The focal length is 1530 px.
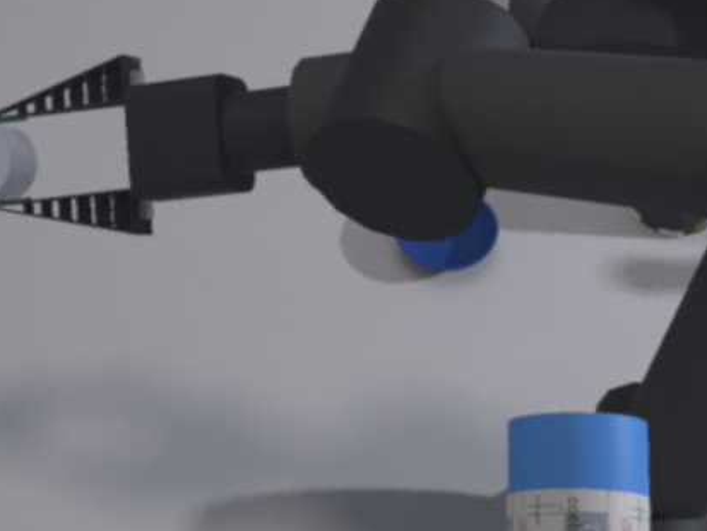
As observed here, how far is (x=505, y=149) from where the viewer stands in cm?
83.4

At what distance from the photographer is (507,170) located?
0.84 metres

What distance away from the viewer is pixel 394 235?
92.5 centimetres

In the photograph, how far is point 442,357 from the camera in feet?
4.13

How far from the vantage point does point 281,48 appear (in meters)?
1.46

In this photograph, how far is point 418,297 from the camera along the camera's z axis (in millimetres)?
1294

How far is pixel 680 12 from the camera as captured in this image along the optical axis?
4.869 ft

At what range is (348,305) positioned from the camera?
128.9 centimetres
